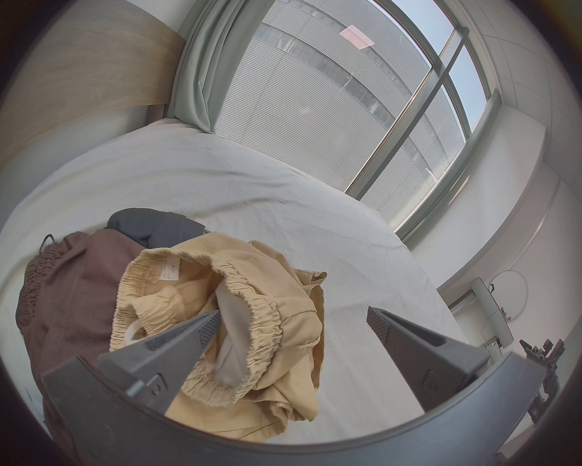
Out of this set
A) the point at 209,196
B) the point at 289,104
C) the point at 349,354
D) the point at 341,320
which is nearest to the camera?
the point at 349,354

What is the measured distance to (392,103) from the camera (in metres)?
0.944

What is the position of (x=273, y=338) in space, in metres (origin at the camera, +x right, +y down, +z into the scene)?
(-0.012, 0.073, 0.096)

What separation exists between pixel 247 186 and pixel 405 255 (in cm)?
107.0

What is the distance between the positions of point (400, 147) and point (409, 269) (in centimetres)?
108.6

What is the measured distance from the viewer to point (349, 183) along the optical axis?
1428 mm

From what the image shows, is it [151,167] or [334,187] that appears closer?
[151,167]

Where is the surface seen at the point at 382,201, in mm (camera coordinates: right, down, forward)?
(981, -341, 1516)

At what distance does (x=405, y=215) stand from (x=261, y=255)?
7.163 ft

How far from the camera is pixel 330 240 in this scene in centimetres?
51.3

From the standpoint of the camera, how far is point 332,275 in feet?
1.249

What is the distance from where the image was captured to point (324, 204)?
2.520 ft

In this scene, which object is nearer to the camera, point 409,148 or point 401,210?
point 409,148

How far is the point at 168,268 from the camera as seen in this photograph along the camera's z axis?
0.504 ft

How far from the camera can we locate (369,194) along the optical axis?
1422 millimetres

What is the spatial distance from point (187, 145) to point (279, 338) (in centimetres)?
71.0

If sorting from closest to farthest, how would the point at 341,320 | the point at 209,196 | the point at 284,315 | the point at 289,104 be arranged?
1. the point at 284,315
2. the point at 341,320
3. the point at 209,196
4. the point at 289,104

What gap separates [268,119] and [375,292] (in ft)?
3.812

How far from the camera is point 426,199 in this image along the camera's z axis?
149.1 centimetres

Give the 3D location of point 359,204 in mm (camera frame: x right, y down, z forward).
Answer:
(605, -247, 1291)

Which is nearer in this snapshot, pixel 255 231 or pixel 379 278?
pixel 255 231

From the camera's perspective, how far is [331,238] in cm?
53.0

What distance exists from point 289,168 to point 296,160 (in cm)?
27.2
